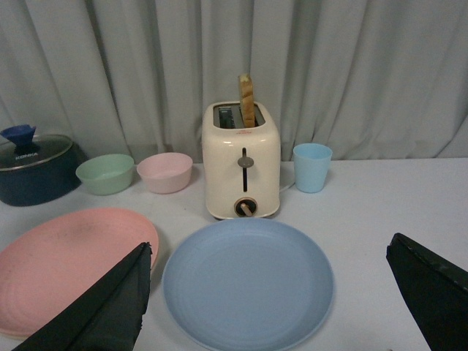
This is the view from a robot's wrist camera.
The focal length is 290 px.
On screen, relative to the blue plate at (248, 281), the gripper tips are higher.
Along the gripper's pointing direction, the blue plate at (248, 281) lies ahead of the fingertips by 19.8 centimetres.
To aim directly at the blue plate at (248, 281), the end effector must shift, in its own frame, down.
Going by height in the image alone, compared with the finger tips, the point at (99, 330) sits lower.
